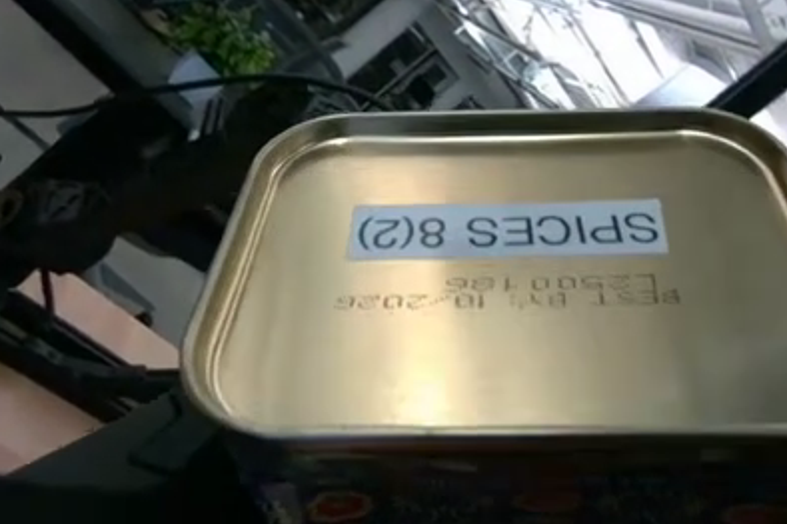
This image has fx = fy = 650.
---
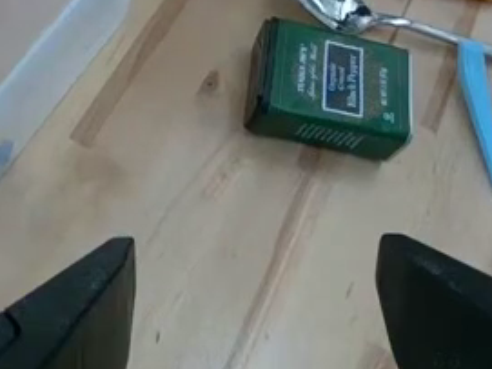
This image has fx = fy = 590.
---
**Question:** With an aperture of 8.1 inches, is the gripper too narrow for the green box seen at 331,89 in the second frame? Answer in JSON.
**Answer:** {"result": false}

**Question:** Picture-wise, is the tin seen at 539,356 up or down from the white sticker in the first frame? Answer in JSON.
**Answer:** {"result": "down"}

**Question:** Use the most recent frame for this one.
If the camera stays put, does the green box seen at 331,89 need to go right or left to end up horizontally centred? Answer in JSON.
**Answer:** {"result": "left"}

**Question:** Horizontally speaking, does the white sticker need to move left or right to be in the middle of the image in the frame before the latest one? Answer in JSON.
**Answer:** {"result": "left"}

